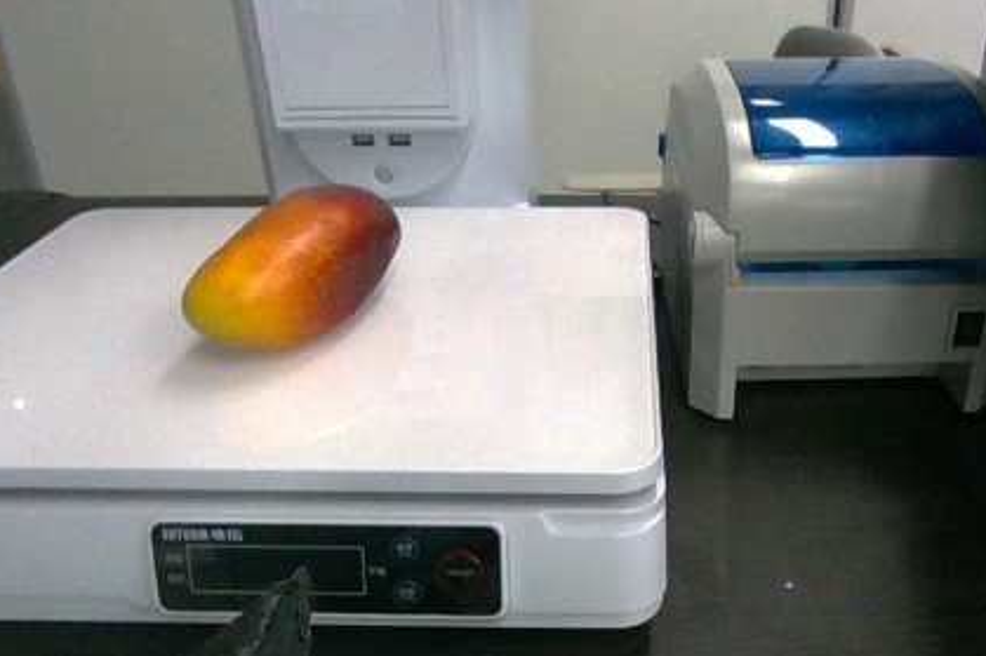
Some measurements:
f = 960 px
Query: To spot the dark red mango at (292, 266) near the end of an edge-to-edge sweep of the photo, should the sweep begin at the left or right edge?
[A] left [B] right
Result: B
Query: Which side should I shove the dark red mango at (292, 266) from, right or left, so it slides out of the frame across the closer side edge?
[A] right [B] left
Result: A
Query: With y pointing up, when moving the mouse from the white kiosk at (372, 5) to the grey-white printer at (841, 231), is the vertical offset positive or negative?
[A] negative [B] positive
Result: A
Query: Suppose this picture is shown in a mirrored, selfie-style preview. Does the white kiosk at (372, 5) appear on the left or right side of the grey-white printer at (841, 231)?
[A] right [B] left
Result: A
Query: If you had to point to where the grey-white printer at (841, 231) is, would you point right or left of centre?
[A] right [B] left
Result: A
